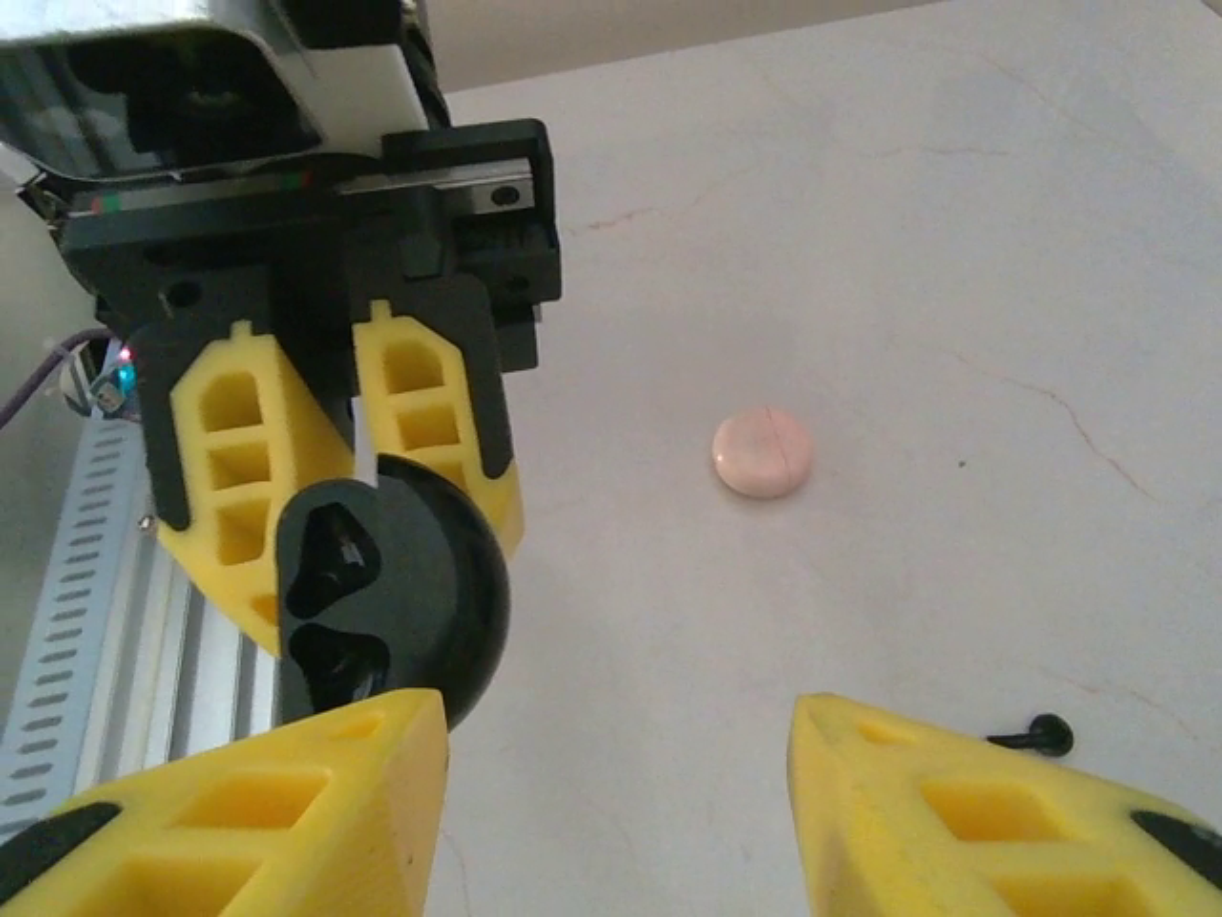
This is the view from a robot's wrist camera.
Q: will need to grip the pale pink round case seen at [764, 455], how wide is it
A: 0.050 meters
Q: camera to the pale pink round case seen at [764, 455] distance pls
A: Approximately 0.370 meters.
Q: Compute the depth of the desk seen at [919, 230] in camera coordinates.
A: The desk seen at [919, 230] sits about 0.473 meters away.
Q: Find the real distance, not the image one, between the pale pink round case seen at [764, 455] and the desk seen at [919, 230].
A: It's about 0.214 meters.
